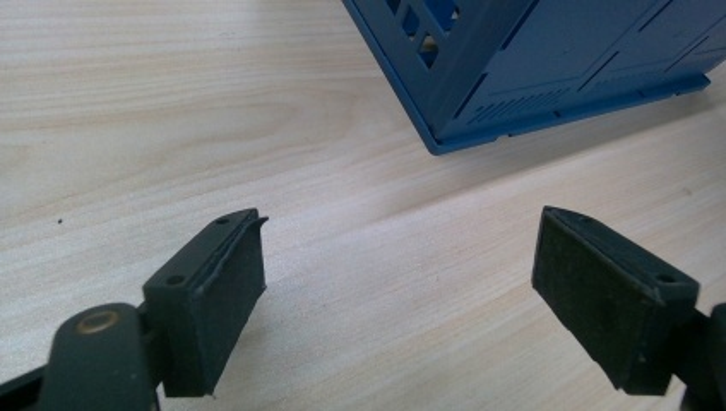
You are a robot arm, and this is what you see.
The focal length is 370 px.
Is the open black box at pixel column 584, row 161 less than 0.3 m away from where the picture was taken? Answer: I can't answer that: there isn't an open black box in the photo.
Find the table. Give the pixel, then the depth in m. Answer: column 173, row 129, 0.15 m
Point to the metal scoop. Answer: I don't see a metal scoop.
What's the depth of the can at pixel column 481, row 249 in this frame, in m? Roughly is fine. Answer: I don't see any can in this image.
